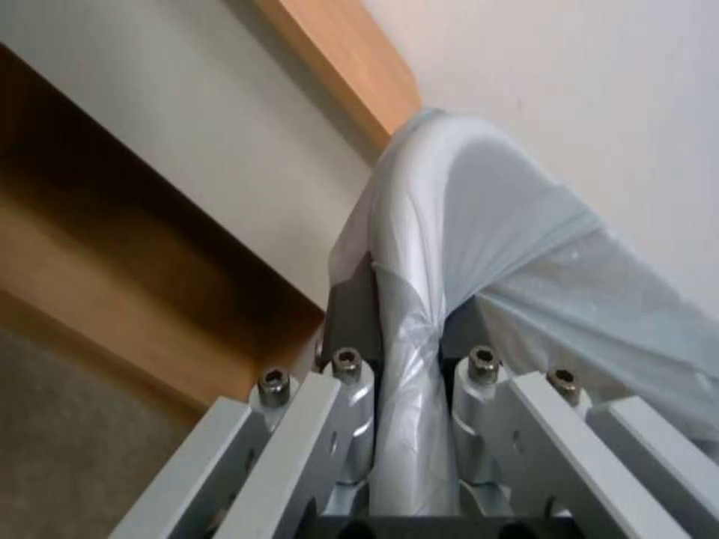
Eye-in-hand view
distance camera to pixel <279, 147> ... 30.9 cm.
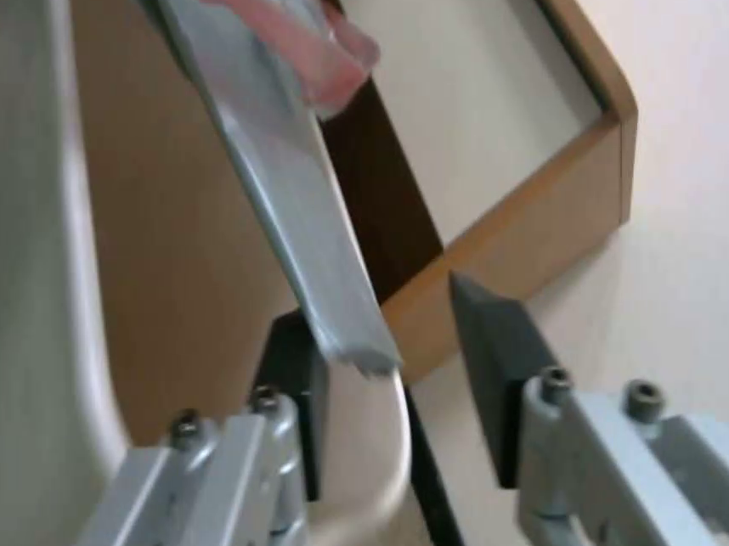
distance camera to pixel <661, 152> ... 56.8 cm.
